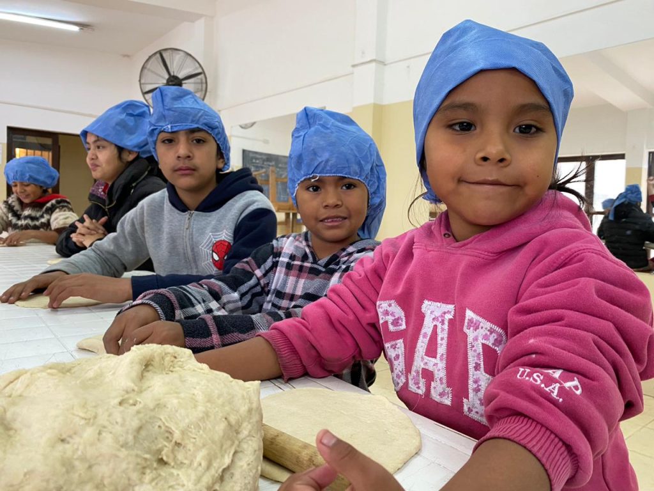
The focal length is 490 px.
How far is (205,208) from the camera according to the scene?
1682 millimetres

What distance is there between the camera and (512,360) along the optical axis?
563 millimetres

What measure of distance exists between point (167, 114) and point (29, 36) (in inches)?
281

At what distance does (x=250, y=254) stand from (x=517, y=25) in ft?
8.54

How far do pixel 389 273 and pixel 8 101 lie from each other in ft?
27.4

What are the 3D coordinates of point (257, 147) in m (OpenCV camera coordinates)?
(-1.02, -1.43, 7.12)

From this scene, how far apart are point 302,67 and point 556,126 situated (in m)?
4.53

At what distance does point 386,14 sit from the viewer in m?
3.96

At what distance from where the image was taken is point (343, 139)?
1.19 m

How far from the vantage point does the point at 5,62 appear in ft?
23.6

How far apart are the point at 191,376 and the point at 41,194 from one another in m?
3.77

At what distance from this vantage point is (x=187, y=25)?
21.5ft

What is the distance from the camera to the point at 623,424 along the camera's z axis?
2438 millimetres

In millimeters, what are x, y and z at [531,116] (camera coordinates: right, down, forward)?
(279, -176, 664)

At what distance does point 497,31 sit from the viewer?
0.70 m

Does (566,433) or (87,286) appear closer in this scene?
(566,433)

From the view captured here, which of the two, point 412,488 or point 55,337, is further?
point 55,337

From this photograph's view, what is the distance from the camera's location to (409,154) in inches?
150

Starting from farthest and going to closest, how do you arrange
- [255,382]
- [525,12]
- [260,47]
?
[260,47] → [525,12] → [255,382]

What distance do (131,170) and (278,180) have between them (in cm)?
397

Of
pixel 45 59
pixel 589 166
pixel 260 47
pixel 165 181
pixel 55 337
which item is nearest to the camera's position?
pixel 589 166

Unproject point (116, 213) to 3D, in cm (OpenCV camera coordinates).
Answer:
(-101, -15, 232)

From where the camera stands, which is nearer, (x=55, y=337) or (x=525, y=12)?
(x=55, y=337)
